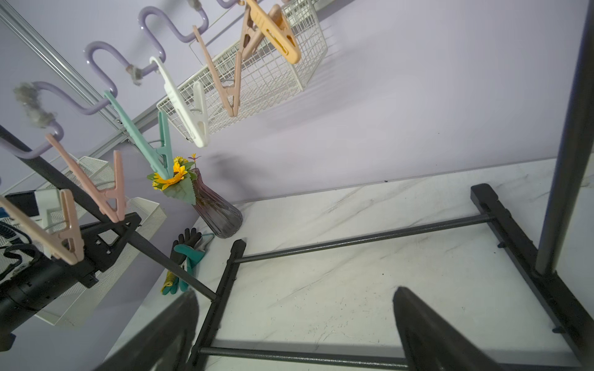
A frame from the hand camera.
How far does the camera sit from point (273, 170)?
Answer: 25.7 in
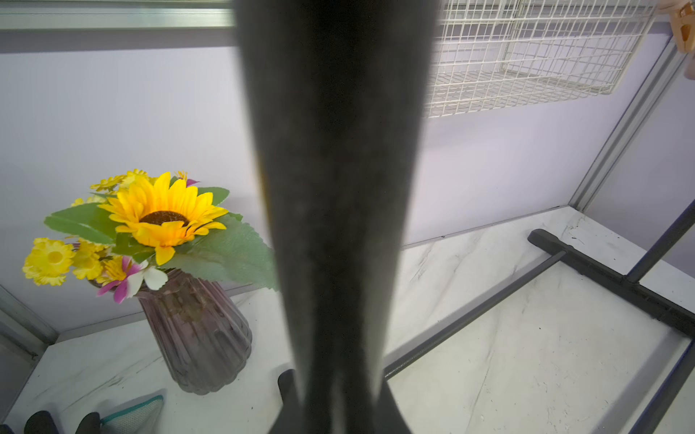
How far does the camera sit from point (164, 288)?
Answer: 9.0 in
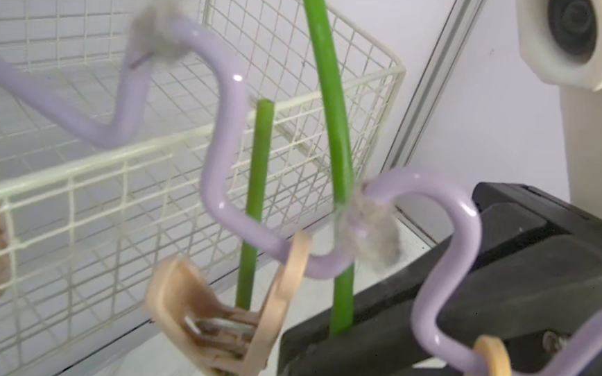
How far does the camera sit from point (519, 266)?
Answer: 4.2 in
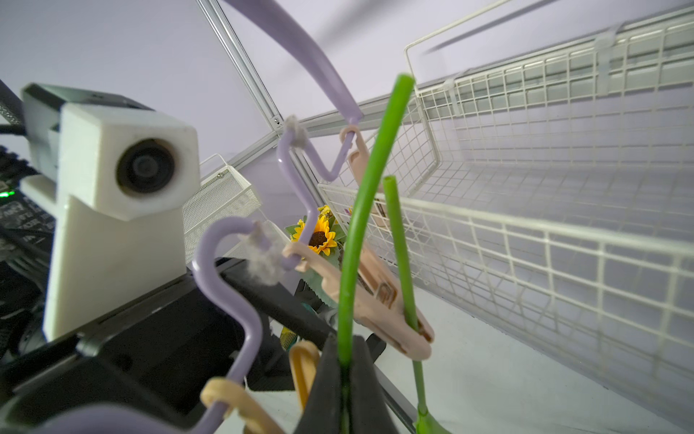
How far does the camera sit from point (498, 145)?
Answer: 10.1 in
